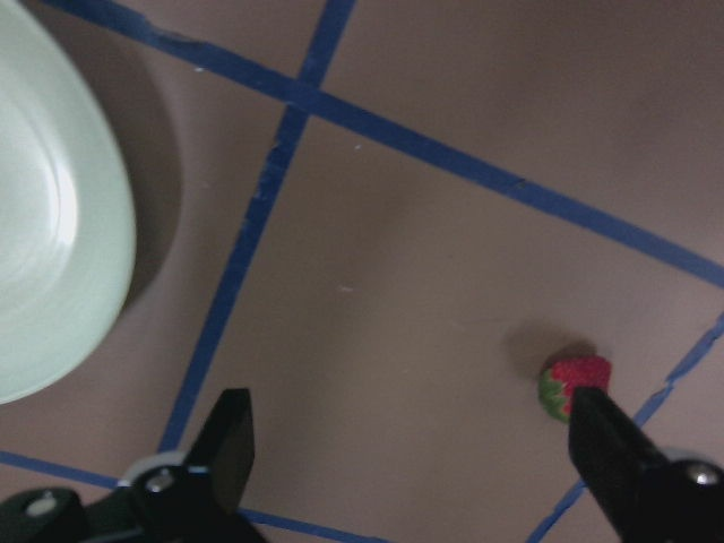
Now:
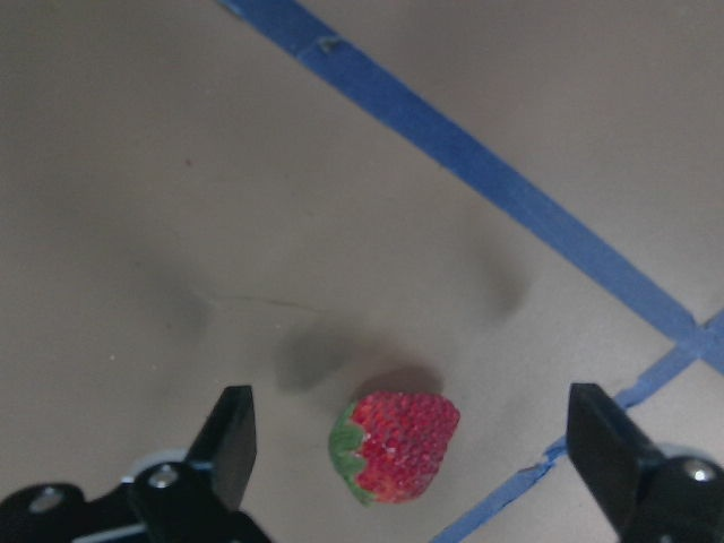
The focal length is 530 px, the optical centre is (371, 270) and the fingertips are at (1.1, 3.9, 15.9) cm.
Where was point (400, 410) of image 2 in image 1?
[579, 367]
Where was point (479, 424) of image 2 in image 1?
[622, 368]
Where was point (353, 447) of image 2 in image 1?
[558, 392]
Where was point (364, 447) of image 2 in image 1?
[564, 390]
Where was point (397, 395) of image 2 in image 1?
[574, 359]
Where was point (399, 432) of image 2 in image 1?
[583, 379]
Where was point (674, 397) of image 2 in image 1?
out of view
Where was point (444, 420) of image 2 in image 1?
[604, 369]
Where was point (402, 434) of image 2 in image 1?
[584, 380]
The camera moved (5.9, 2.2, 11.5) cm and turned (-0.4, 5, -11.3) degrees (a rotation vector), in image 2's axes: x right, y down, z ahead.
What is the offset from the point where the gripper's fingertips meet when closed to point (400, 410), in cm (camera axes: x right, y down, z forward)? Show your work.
In image 1: (579, 367)
Lens distortion: small
With the camera's turn undone = (579, 367) rotated by (0.4, -5, 11.3) degrees = (506, 394)
Disparity in x = 506 − 400 = 106 px
Pixels from centre = 506 − 371 = 135 px
Depth = (focal length × move right − pixels from centre × move ahead) / disparity = (530 × 5.9 − 135 × 11.5) / 106 = (3127 − 1552.5) / 106 = 1574.5 / 106 = 14.9 cm
Right of the camera = (x − centre x) × depth / focal length = (400 − 371) × 14.9 / 530 = 0.8 cm
Down from the camera = (y − centre y) × depth / focal length = (410 − 270) × 14.9 / 530 = 3.9 cm
From the fingertips = (right, down, depth) − fingertips = (0.8, 3.9, 14.9) − (1.1, 3.9, 15.9) = (-0.3, 0.0, -1.0) cm
Between the fingers? yes
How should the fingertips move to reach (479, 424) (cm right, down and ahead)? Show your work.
In image 1: (622, 368)
Lens distortion: small
With the camera's turn undone = (622, 368) rotated by (0.4, -5, 11.3) degrees = (545, 402)
Disparity in x = 545 − 479 = 66 px
Pixels from centre = 545 − 371 = 174 px
Depth = (focal length × move right − pixels from centre × move ahead) / disparity = (530 × 5.9 − 174 × 11.5) / 66 = (3127 − 2001) / 66 = 1126 / 66 = 17.1 cm
Right of the camera = (x − centre x) × depth / focal length = (479 − 371) × 17.1 / 530 = 3.5 cm
Down from the camera = (y − centre y) × depth / focal length = (424 − 270) × 17.1 / 530 = 5.0 cm
From the fingertips = (right, down, depth) − fingertips = (3.5, 5.0, 17.1) − (1.1, 3.9, 15.9) = (2.4, 1.1, 1.2) cm
Between the fingers? maybe
